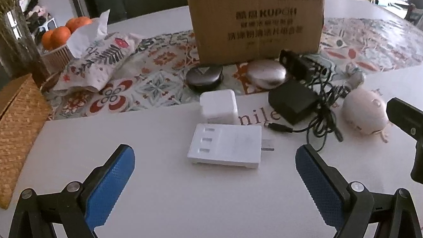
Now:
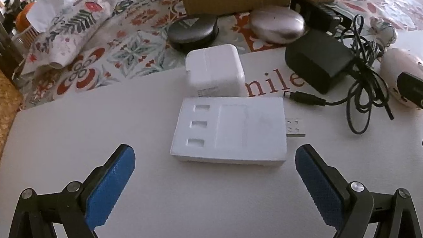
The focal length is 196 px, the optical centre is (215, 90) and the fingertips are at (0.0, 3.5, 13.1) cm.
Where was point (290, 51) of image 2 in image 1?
[271, 95]
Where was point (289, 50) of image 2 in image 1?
[271, 94]
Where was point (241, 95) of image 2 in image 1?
[235, 124]
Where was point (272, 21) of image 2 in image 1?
[262, 73]
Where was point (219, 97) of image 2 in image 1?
[221, 124]
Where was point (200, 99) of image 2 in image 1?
[208, 125]
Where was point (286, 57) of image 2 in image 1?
[269, 99]
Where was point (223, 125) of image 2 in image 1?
[222, 141]
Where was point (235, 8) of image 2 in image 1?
[237, 58]
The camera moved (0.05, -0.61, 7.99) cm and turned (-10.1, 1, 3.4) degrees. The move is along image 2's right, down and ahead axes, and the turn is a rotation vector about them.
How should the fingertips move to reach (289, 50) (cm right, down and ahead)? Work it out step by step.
Match in image 1: (271, 94)
Lens distortion: too large to triangulate
Depth by eye: about 15.6 cm
Right of the camera: about 6.3 cm
Down from the camera: about -3.4 cm
From the fingertips = (right, down, depth) - fingertips = (6.3, -3.4, 15.6) - (0.0, 3.5, 13.1) = (6.3, -6.9, 2.5) cm
Between the fingers? no
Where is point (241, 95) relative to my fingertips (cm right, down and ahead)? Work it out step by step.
Match in image 1: (235, 124)
Lens distortion: small
With the camera's turn undone = (235, 124) rotated by (10.1, -1, -3.4) degrees = (232, 88)
Parallax in x = 232 - 241 = -9 px, too small to triangulate
Depth by eye: about 15.0 cm
Right of the camera = (x - centre x) * depth / focal length = (241 - 215) * 15.0 / 196 = 2.0 cm
Down from the camera = (y - centre y) * depth / focal length = (95 - 90) * 15.0 / 196 = 0.4 cm
From the fingertips = (right, down, depth) - fingertips = (2.0, 0.4, 15.0) - (0.0, 3.5, 13.1) = (2.0, -3.1, 1.9) cm
Between the fingers? no
